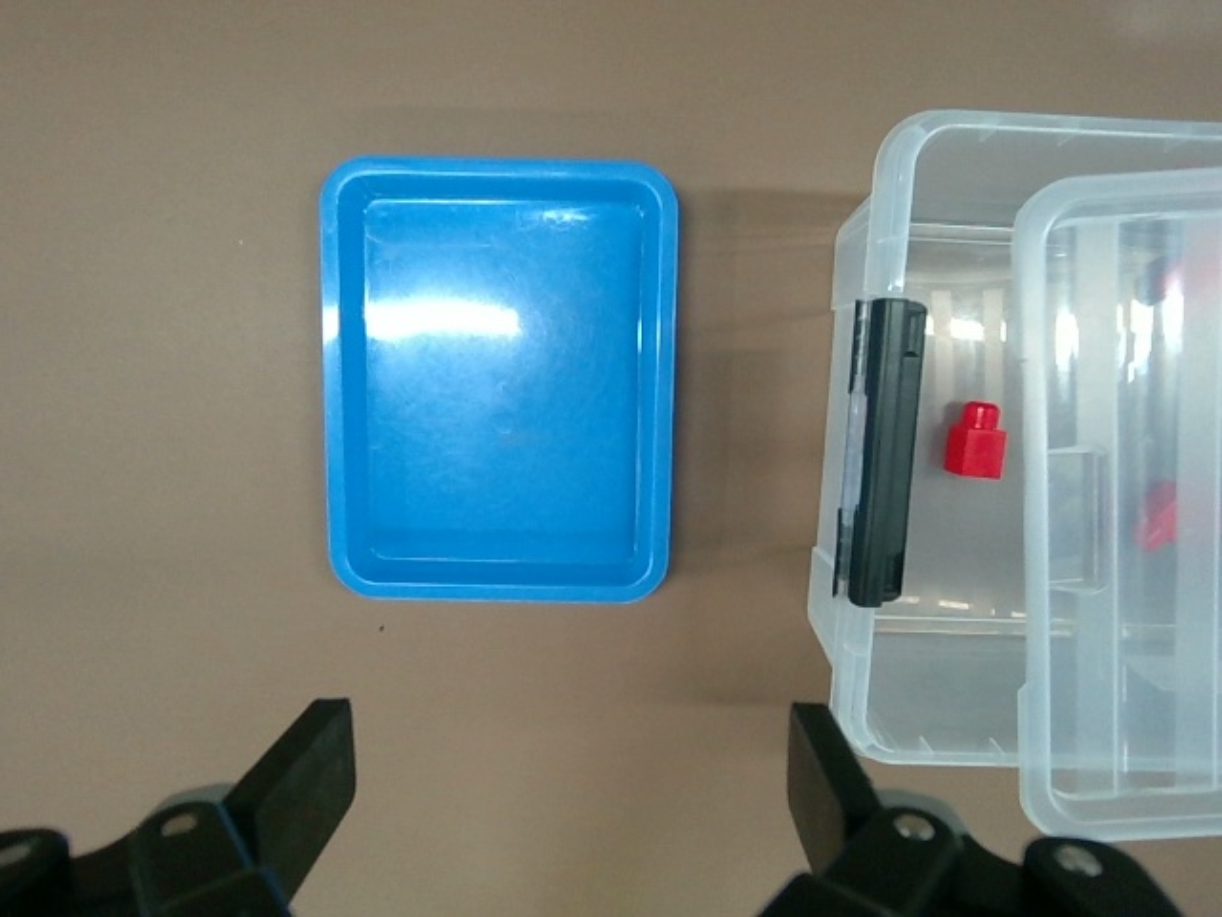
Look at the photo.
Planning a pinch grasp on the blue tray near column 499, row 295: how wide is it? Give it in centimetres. 26.3
